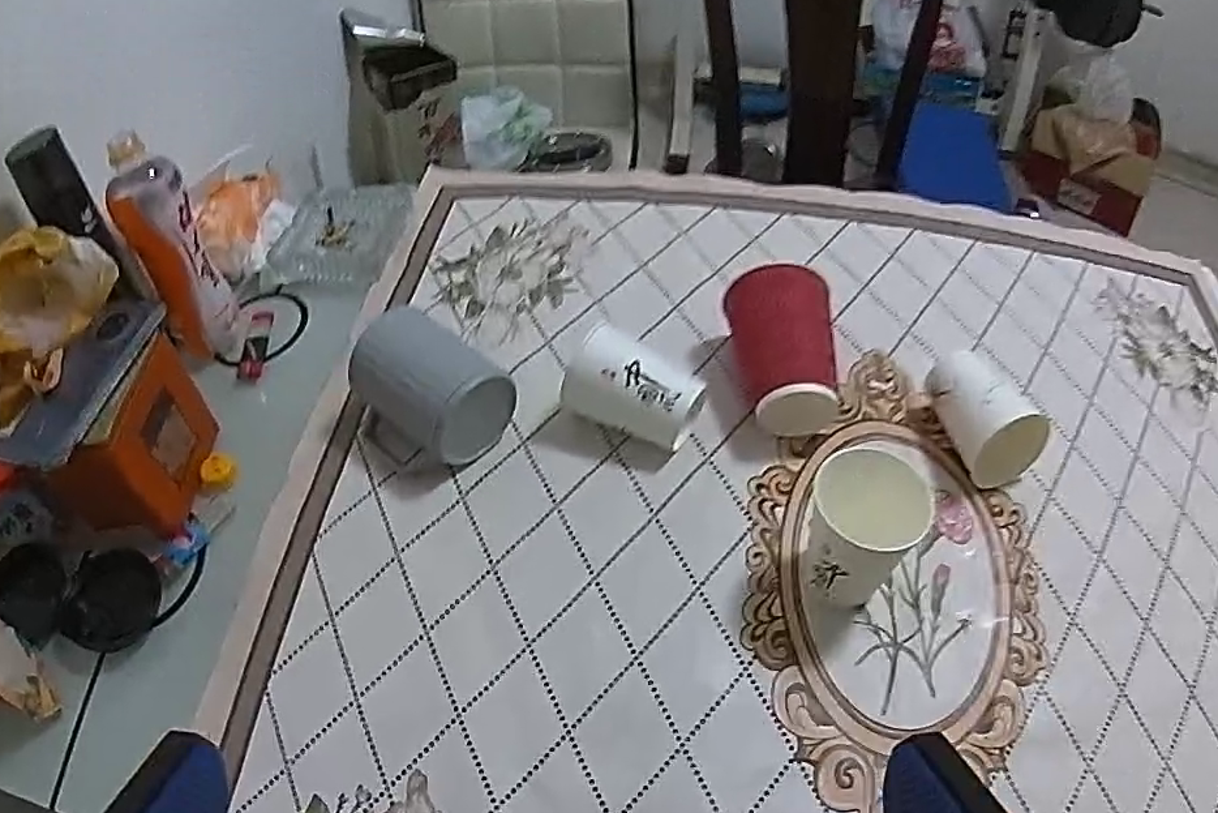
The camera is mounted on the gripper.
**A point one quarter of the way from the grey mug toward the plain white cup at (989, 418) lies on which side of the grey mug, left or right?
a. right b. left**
a.

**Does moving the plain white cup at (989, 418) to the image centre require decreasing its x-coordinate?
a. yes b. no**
a.

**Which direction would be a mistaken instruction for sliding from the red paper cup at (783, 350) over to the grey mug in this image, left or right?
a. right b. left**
a.

